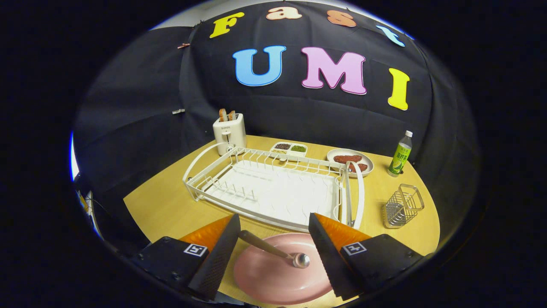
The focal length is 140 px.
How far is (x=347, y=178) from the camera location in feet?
1.055

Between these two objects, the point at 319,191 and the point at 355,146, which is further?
the point at 355,146

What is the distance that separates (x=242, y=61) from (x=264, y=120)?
437 mm

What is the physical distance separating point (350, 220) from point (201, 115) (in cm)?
98.4

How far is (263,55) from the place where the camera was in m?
0.546

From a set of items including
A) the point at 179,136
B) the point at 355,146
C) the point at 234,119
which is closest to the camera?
the point at 234,119

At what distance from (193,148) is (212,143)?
29.3 centimetres

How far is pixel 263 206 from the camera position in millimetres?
322

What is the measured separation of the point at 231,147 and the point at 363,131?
67.3 centimetres

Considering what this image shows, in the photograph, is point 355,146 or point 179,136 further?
point 179,136

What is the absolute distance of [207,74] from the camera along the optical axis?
0.653 meters

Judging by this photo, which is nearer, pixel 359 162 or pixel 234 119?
pixel 359 162

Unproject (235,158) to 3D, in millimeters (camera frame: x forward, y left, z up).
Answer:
(528, 164, 6)

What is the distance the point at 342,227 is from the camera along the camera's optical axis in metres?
0.099

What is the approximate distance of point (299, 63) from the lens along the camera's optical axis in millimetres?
542

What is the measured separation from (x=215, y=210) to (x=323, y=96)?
0.710m

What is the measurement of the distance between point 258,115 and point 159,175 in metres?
0.619

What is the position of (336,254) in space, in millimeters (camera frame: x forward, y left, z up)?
(65, -39, -72)

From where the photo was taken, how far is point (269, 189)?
1.241 feet

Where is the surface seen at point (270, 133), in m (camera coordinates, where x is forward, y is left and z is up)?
(0.790, 0.039, 0.172)

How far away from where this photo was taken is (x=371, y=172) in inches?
18.06

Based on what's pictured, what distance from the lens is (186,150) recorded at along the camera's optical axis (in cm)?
86.5

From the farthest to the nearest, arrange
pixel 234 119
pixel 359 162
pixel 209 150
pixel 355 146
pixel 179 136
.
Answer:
pixel 179 136, pixel 355 146, pixel 209 150, pixel 234 119, pixel 359 162
